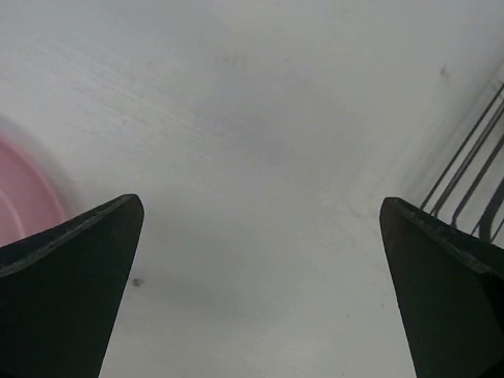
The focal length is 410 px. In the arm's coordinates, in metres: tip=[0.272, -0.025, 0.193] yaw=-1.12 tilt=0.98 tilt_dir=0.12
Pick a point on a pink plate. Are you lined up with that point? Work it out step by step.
Pink plate: at (2, 201)
Going straight down, the gripper lands at: (169, 183)
Offset right in the picture ≈ -0.109 m
Offset up in the picture ≈ -0.011 m
Picture right, in the arm's axes = (cos(yaw), sin(yaw)) = (cos(-1.12), sin(-1.12)) = (0.436, -0.900)
Picture up, in the arm's axes = (-sin(yaw), cos(yaw)) = (0.900, 0.436)
Move = offset right × picture right + offset up × picture up = -0.109 × (0.436, -0.900) + (-0.011) × (0.900, 0.436) = (-0.057, 0.093) m
Goal = tip + move = (0.272, -0.025) + (-0.057, 0.093) = (0.215, 0.068) m
Length of the move = √((-0.057)² + 0.093²) = 0.109 m
Lined up (within 0.02 m)? 0.109 ≥ 0.02, so no
